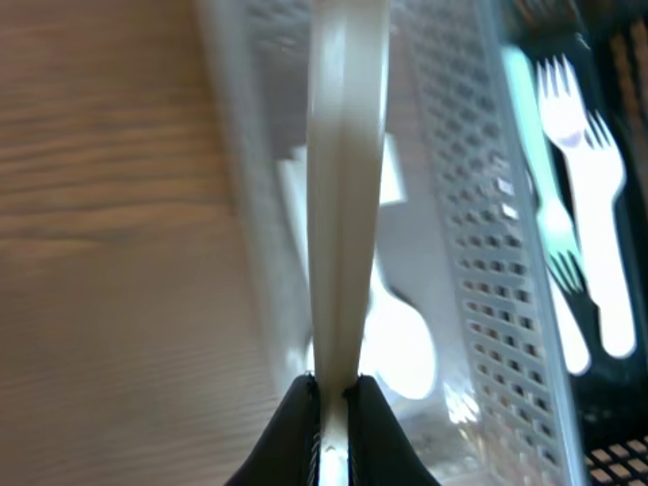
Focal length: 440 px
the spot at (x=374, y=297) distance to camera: 28.0 cm
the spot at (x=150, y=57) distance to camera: 27.2 cm
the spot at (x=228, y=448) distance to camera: 27.7 cm
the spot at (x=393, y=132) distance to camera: 28.1 cm
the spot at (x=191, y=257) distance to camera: 27.5 cm
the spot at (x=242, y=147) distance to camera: 27.7 cm
